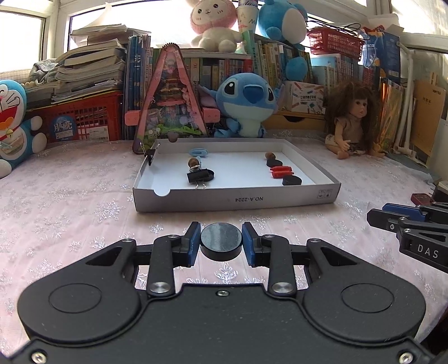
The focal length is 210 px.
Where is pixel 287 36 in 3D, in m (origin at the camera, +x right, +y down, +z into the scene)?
(0.210, -0.459, 0.547)

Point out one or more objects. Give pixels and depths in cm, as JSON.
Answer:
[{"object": "shallow white box", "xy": [235, 199], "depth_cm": 26.8}, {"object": "brown nut", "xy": [194, 162], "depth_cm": 35.2}, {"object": "black round disc", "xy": [221, 241], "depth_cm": 12.4}, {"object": "black binder clip", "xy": [200, 176], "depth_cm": 32.8}]

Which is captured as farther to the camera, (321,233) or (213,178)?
(213,178)

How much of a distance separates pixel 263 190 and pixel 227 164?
155mm

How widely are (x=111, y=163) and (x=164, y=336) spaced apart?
16.44 inches

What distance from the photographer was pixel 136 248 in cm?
9.0

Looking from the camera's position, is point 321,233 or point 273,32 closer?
point 321,233

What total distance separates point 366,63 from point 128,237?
3.175 feet

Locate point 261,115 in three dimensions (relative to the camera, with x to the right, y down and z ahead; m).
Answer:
(0.092, -0.146, 0.479)

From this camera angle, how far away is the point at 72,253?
0.177 m

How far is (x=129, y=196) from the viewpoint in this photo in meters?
0.290

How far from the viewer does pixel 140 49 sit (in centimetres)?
44.2

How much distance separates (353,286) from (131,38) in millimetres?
617

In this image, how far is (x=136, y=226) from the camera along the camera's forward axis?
9.18 inches

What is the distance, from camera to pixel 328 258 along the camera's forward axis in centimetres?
8.2

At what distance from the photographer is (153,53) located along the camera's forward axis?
47.1 centimetres

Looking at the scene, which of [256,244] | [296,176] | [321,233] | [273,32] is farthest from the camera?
[273,32]

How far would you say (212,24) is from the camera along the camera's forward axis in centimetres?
53.6
